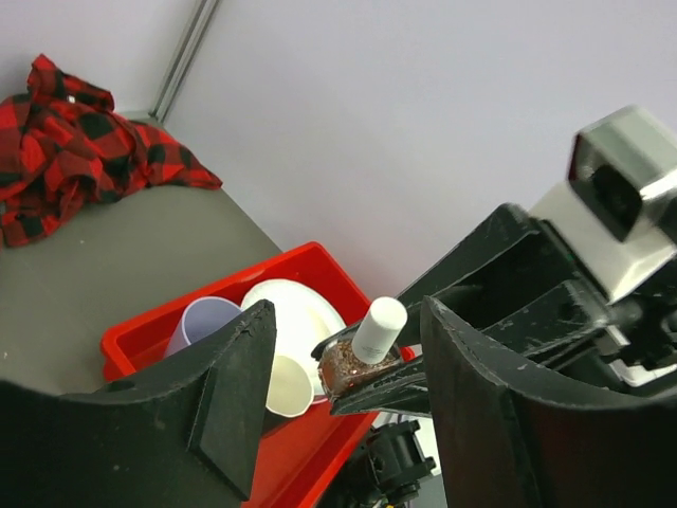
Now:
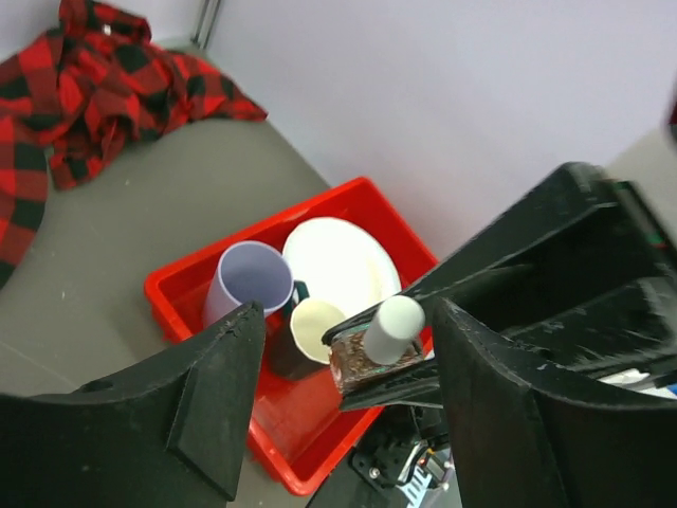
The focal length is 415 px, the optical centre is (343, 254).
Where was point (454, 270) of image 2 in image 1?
[428, 286]
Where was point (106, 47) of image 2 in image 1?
[70, 114]
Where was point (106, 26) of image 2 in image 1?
[70, 97]
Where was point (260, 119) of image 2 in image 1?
[215, 187]
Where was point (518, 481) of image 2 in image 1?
on the gripper
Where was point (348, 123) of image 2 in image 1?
[300, 193]
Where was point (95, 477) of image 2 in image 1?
on the gripper
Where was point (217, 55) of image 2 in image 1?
[173, 129]
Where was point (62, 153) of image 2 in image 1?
[15, 211]
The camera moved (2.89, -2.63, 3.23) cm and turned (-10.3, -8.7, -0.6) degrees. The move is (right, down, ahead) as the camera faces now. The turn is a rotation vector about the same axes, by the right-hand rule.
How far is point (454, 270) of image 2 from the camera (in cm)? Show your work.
In image 1: (428, 286)
Lens distortion: small
Corrected for the turn = (428, 286) rotated by (10.3, 8.7, 0.6) degrees = (497, 212)
Disparity in y = 212 - 270 = -58 px
Pixels from centre = 212 - 254 = -42 px
Depth = (focal length × move down - pixels from centre × move ahead) / disparity = (415 × (-2.63) - (-42) × 3.23) / (-58) = (-1091.45 - (-135.66)) / (-58) = -955.79 / (-58) = 16.5 cm
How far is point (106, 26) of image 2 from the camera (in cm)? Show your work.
In image 1: (70, 97)
Lens distortion: small
Corrected for the turn = (70, 97) rotated by (10.3, 8.7, 0.6) degrees = (136, 20)
Disparity in x = 136 - 106 = 30 px
Pixels from centre = 136 - 343 = -207 px
Depth = (focal length × move right - pixels from centre × move ahead) / disparity = (415 × 2.89 - (-207) × 3.23) / 30 = (1199.35 - (-668.61)) / 30 = 1867.96 / 30 = 62.3 cm
